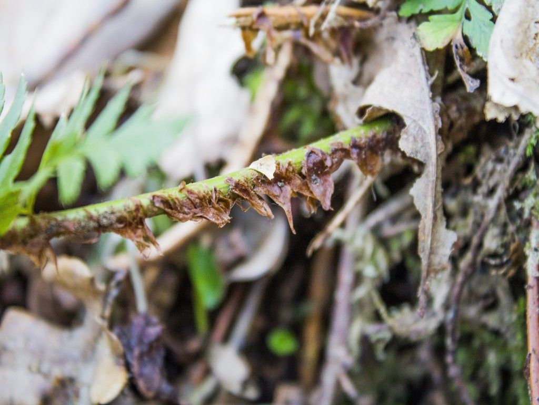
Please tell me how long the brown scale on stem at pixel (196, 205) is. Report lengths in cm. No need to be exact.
1 centimetre
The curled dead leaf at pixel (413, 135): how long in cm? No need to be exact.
4 centimetres
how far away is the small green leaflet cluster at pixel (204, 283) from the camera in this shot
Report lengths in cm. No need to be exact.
14 centimetres
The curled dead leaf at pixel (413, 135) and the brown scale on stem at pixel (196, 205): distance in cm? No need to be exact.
3 centimetres
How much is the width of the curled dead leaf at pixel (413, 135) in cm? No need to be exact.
1 centimetre
